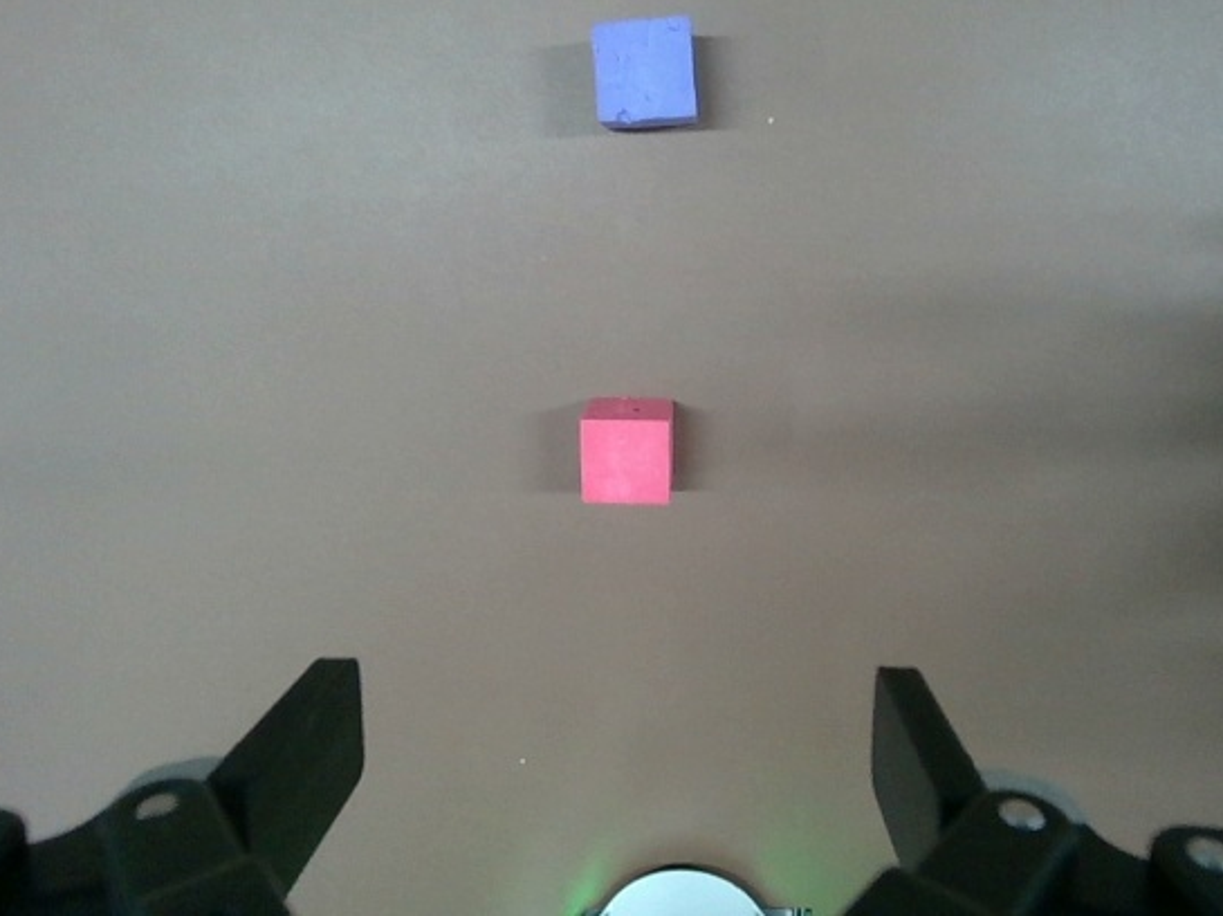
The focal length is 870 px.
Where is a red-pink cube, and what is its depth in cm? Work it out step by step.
Position in the image: (629, 452)
Edge pixels: (580, 451), (674, 451)
Span in pixels = 674 - 580 = 94 px
Real span ≈ 6.3 cm
Depth = focal length × real span / span in pixels = 870 × 6.3 / 94 = 58.3 cm
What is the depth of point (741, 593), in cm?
66.3
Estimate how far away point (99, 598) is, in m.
0.676
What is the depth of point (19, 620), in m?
0.682
